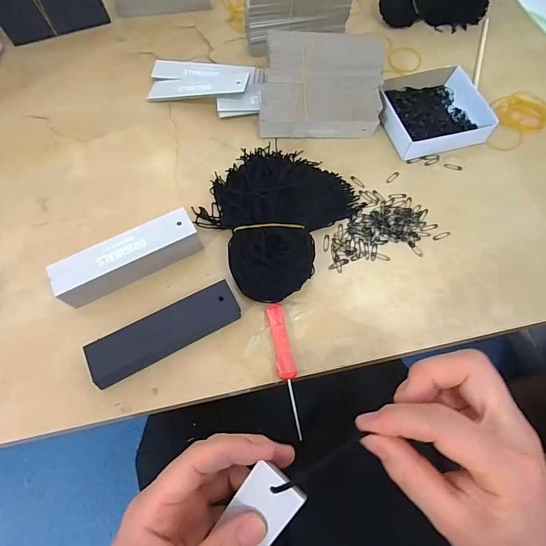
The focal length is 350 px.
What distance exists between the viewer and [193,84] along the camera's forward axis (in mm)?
423

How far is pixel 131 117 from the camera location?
1.394 ft

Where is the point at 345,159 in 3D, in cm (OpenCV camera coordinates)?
(8.1, -12.8, 39.7)

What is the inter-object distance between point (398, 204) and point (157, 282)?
0.837 ft

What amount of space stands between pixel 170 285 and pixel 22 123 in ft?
0.927

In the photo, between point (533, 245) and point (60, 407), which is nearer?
point (60, 407)

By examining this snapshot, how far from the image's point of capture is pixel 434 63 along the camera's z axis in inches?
18.26

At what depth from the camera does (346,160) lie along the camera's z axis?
1.299ft

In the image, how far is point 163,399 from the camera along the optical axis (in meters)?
0.289

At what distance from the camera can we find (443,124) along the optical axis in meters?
0.404

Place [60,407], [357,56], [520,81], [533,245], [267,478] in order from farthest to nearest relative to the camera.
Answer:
[520,81] > [357,56] > [533,245] > [60,407] > [267,478]

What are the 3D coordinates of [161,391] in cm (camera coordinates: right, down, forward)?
(-9.2, 9.7, 29.2)

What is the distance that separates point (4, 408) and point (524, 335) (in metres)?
1.194

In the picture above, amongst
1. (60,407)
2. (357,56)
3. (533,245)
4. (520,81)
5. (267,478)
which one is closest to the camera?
(267,478)

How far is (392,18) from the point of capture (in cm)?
49.4

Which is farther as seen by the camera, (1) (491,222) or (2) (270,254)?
(1) (491,222)

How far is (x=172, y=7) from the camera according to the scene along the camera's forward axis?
49.5cm

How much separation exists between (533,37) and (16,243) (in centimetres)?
68.5

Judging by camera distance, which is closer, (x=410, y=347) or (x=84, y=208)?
(x=410, y=347)

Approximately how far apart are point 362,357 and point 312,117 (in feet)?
0.858

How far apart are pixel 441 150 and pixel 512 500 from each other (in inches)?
13.61

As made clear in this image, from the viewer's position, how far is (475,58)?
0.470 metres

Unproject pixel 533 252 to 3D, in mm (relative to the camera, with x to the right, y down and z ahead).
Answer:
(261, -20, 354)
